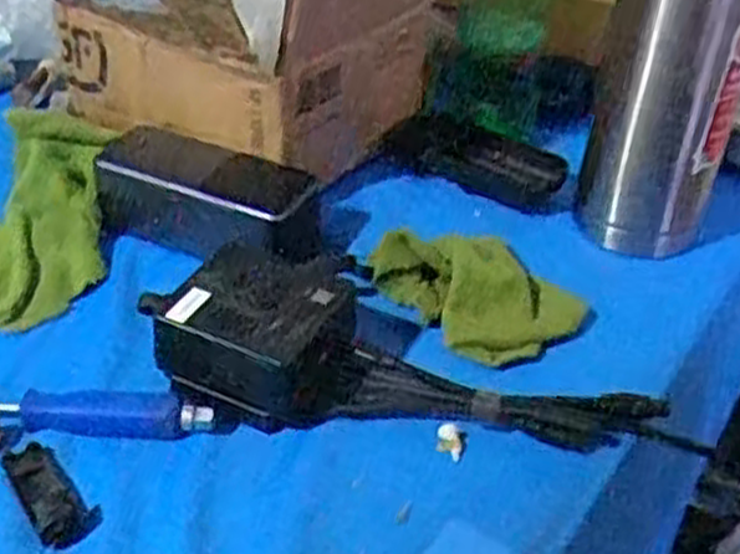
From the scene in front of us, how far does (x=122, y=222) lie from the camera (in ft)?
1.922

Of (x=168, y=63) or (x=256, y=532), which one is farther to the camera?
(x=168, y=63)

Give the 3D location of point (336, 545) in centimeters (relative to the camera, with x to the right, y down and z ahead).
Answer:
(-1.5, 11.8, 43.5)

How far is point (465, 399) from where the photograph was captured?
1.561ft

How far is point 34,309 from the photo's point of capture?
1.748ft

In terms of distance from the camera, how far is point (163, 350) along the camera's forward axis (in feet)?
1.592

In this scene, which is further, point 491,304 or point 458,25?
point 458,25

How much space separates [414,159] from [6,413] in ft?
1.071

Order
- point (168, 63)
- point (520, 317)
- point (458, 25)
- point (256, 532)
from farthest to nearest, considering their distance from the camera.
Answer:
point (458, 25) > point (168, 63) > point (520, 317) > point (256, 532)

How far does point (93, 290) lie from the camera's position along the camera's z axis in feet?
1.777

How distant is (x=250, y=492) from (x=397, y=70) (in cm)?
30.6

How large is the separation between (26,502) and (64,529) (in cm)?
2.1

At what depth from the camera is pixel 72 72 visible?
65.4 centimetres

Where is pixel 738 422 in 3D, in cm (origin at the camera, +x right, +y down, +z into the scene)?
(35.3, 14.0, 96.3)

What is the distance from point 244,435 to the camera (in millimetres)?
472

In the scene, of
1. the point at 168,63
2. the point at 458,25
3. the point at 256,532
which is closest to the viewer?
the point at 256,532

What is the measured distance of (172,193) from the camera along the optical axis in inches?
22.35

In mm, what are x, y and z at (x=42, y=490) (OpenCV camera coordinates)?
(-143, 93, 434)

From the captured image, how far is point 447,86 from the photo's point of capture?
2.192 ft

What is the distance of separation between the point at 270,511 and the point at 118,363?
4.10 inches

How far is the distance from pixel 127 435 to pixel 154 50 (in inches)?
9.88

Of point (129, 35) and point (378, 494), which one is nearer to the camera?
point (378, 494)

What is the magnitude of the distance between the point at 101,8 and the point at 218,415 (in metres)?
0.276
